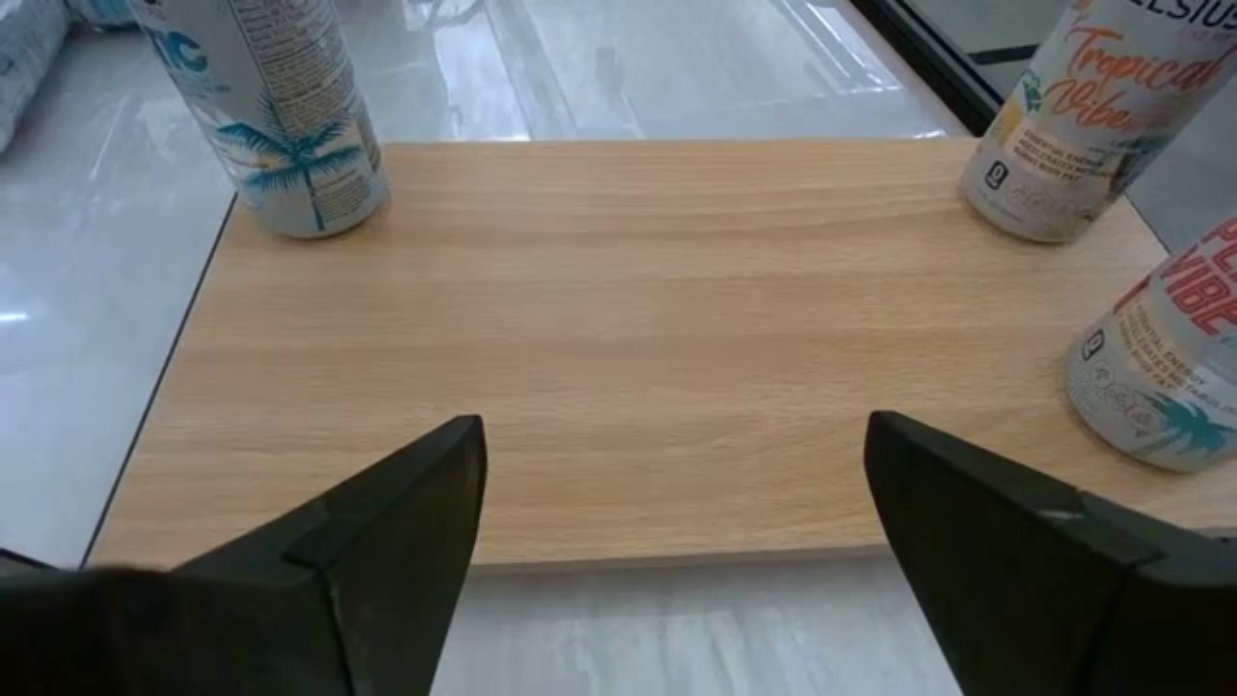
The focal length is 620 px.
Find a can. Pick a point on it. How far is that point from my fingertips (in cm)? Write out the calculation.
Where the fingertips would meet: pixel (678, 453), depth ≈ 10.9 cm
Can: pixel (252, 55), depth ≈ 18.8 cm
Ahead = object depth − fingertip depth = 18.8 − 10.9 = 7.9 cm
Right of the fingertips ≈ -12.2 cm
Down from the fingertips ≈ -10.8 cm
Straight-line distance = √(ahead² + right² + down²) = √(7.9² + (-12.2)² + (-10.8)²) = 18.1 cm
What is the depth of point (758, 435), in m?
0.222
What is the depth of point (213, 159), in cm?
35.0
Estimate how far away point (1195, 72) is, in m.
0.194
